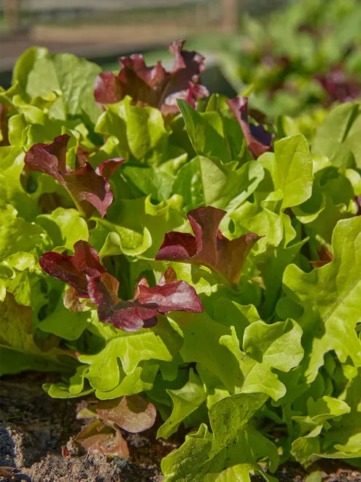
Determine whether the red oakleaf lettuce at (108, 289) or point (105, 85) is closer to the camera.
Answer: the red oakleaf lettuce at (108, 289)
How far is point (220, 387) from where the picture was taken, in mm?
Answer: 532 mm
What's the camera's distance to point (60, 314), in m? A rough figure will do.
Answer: 0.54 m
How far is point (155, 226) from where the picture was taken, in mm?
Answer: 538 mm
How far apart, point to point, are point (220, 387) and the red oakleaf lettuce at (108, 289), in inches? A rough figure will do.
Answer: 4 in
